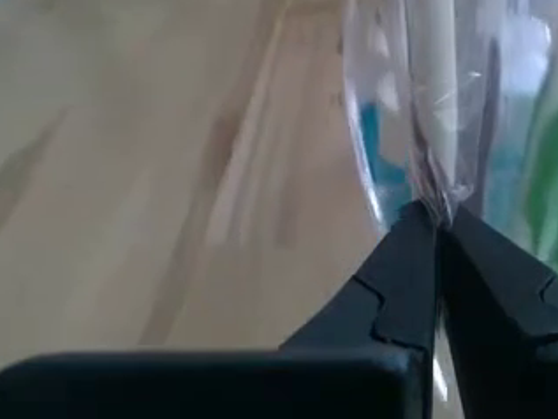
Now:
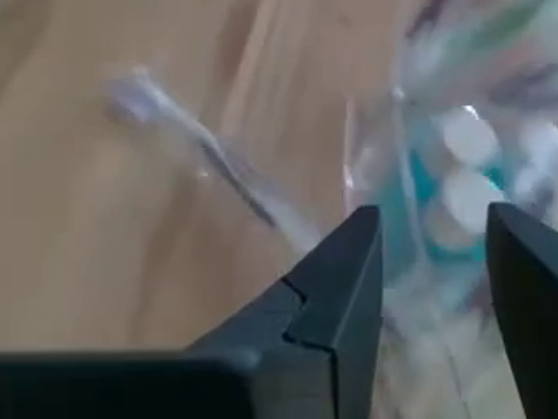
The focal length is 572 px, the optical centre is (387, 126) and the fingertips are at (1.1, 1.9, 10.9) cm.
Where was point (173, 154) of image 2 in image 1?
[156, 268]
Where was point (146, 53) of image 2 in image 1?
[126, 190]
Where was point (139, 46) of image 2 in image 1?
[119, 186]
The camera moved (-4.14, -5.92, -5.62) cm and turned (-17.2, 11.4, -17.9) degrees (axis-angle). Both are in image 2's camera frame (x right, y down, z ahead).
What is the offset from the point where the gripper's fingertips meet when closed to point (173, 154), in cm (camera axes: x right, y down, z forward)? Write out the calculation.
In image 1: (156, 268)
Lens distortion: small
Without the rotation = (156, 268) rotated by (17.2, -11.4, 17.9) degrees = (5, -3)
Shift in x = 5 - 173 = -168 px
Pixels from centre = 5 - 387 = -382 px
Depth = (focal length * move right - pixels from centre * move ahead) / shift = (572 * (-4.14) - (-382) * (-5.62)) / (-168) = (-2368.08 - 2146.84) / (-168) = -4514.92 / (-168) = 26.9 cm
Right of the camera = (x - centre x) * depth / focal length = (173 - 387) * 26.9 / 572 = -10.1 cm
Down from the camera = (y - centre y) * depth / focal length = (154 - 126) * 26.9 / 572 = 1.3 cm
From the fingertips = (right, down, depth) - fingertips = (-10.1, 1.3, 26.9) - (1.1, 1.9, 10.9) = (-11.2, -0.6, 16.0) cm
Is that point where the fingertips would close? no
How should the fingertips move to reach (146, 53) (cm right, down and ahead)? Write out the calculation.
In image 1: (126, 190)
Lens distortion: small
Without the rotation = (126, 190) rotated by (17.2, -11.4, 17.9) degrees = (-19, -102)
Shift in x = -19 - 146 = -165 px
Pixels from centre = -19 - 387 = -406 px
Depth = (focal length * move right - pixels from centre * move ahead) / shift = (572 * (-4.14) - (-406) * (-5.62)) / (-165) = (-2368.08 - 2281.72) / (-165) = -4649.8 / (-165) = 28.2 cm
Right of the camera = (x - centre x) * depth / focal length = (146 - 387) * 28.2 / 572 = -11.9 cm
Down from the camera = (y - centre y) * depth / focal length = (53 - 126) * 28.2 / 572 = -3.6 cm
From the fingertips = (right, down, depth) - fingertips = (-11.9, -3.6, 28.2) - (1.1, 1.9, 10.9) = (-13.0, -5.5, 17.3) cm
Is that point where the fingertips would close? no
